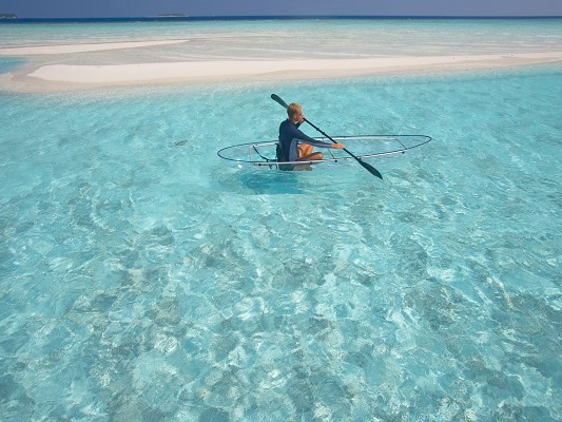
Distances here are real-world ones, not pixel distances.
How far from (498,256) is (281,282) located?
11.7 ft

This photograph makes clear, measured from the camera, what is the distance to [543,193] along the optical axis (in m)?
9.18

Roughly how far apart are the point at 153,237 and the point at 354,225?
3656mm

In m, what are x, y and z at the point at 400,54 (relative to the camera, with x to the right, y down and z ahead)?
(7.43, -9.76, 27.43)

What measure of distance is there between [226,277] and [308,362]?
2065 mm

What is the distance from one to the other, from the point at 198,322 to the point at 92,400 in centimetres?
154

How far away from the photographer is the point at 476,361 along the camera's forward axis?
523cm

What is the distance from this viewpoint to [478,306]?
6.06 m

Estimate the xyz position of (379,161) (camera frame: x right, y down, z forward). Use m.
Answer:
(2.33, -1.16, 10.46)

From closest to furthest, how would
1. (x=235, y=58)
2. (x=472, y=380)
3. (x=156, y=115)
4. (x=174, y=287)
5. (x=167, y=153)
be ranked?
(x=472, y=380)
(x=174, y=287)
(x=167, y=153)
(x=156, y=115)
(x=235, y=58)

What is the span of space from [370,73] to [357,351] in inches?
719

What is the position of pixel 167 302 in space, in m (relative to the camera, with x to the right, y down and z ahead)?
(-1.62, 1.30, 6.36)

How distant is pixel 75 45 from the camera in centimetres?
3451

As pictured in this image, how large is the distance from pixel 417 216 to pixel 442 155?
3639mm

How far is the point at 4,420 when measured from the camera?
4.77 metres

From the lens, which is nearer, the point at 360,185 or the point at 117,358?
the point at 117,358

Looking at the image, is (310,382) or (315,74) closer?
(310,382)

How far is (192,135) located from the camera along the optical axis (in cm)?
1331

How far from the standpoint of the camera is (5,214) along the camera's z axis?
8.85 metres

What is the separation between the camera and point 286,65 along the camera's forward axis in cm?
2319

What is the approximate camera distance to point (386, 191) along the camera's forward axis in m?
9.35

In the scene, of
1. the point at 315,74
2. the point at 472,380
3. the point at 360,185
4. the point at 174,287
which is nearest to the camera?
the point at 472,380

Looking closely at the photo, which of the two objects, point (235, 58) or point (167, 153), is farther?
point (235, 58)
